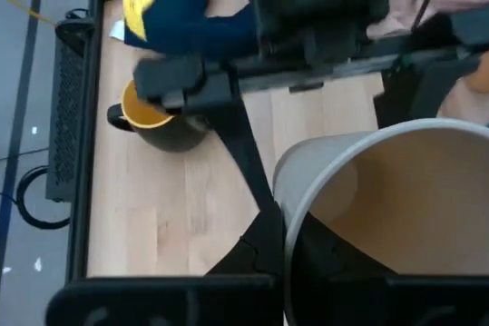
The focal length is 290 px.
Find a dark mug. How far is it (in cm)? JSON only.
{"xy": [175, 133], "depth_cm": 37.7}
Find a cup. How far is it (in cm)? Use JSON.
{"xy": [423, 189], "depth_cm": 14.0}
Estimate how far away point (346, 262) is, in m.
0.06
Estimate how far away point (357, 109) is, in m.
0.39
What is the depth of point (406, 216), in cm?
15.0
